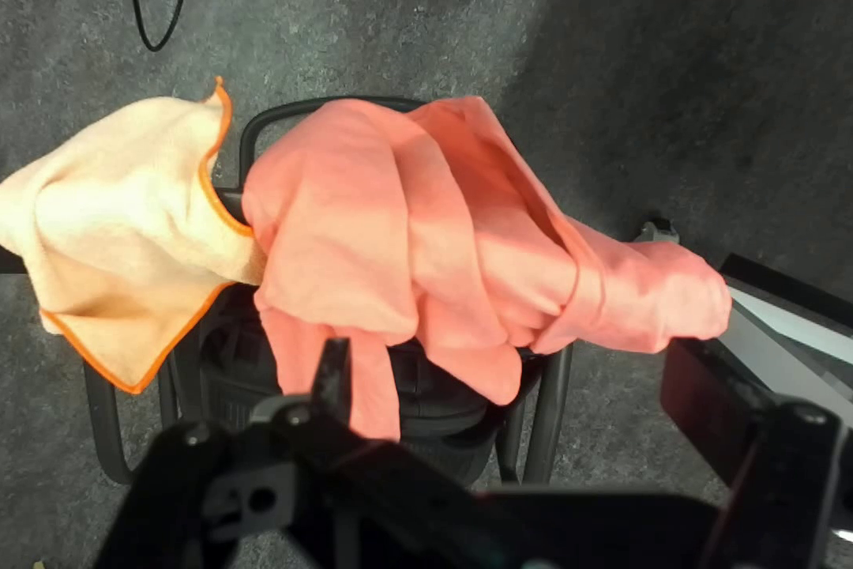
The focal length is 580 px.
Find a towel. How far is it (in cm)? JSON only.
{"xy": [422, 243], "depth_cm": 30.3}
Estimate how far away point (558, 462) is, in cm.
148.3
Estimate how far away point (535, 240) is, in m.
0.326
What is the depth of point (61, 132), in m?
1.306
